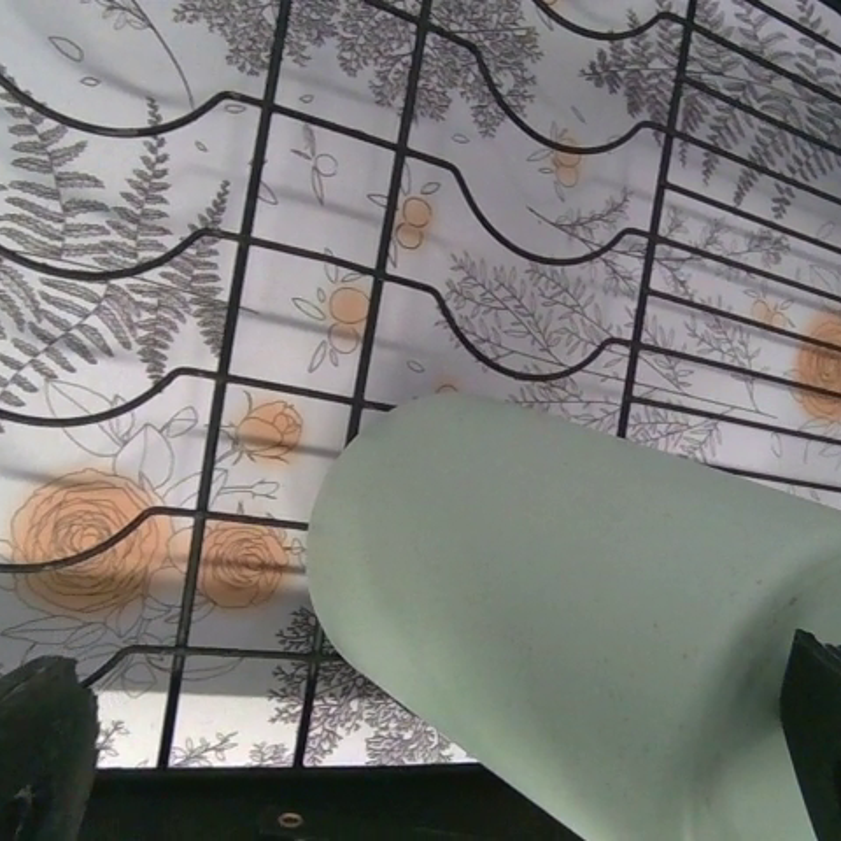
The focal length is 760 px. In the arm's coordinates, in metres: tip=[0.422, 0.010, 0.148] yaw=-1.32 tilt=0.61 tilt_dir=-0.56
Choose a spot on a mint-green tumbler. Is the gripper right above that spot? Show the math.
Mint-green tumbler: pixel (572, 586)
Spot straight below the gripper: (245, 529)
Gap right in the picture ≈ 0.029 m
Gap up in the picture ≈ 0.007 m, after correcting for the viewing angle (in raw pixels, the point is below the landing spot)
Picture right, in the arm's axes = (cos(yaw), sin(yaw)) = (cos(-1.32), sin(-1.32)) = (0.248, -0.969)
Picture up, in the arm's axes = (-sin(yaw), cos(yaw)) = (0.969, 0.248)
Move = gap right × picture right + gap up × picture up = 0.029 × (0.248, -0.969) + 0.007 × (0.969, 0.248) = (0.014, -0.026) m
Goal = tip + move = (0.422, 0.010) + (0.014, -0.026) = (0.436, -0.016) m
Distance to move = √(0.014² + (-0.026)²) = 0.030 m
Lined up (within 0.02 m)? 0.030 ≥ 0.02, so no
